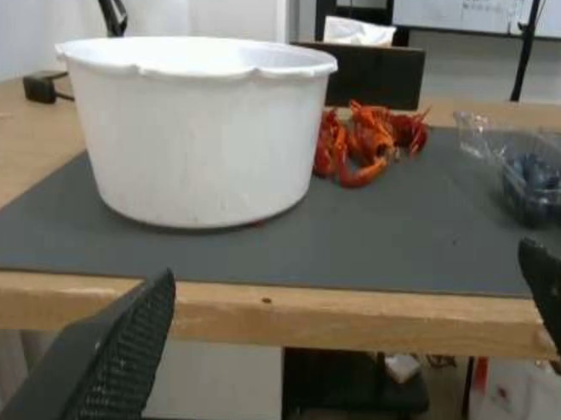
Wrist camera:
Compute the depth of the spot at (245, 370) in camera coordinates. 43.4 inches
Which one is less deep in the scene, the spot at (317, 386) or the spot at (257, 65)? the spot at (257, 65)
Assess if the spot at (222, 383) is at a larger distance from the camera than the spot at (7, 377). Yes or no? yes
What's the depth of the spot at (266, 169) in this frame? 12.3 inches
Can you estimate how far the spot at (266, 169) is from the spot at (222, 383)? 35.6 inches
Work out how far the spot at (205, 400) is from the camera's viewpoint. 44.9 inches
